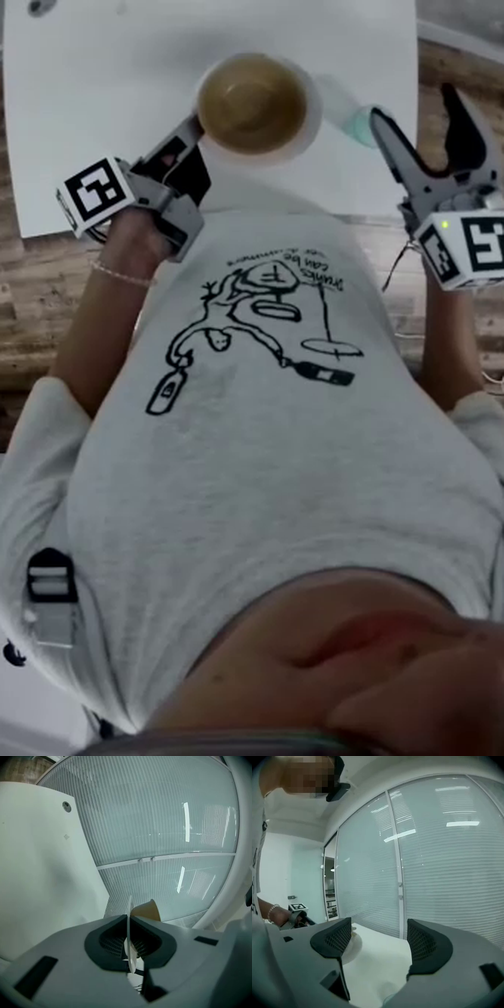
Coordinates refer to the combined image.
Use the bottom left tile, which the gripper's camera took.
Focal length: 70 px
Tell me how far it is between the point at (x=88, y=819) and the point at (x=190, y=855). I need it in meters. about 0.837 m
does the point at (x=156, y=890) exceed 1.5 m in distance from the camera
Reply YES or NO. NO
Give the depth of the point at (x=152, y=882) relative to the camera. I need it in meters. about 0.680 m
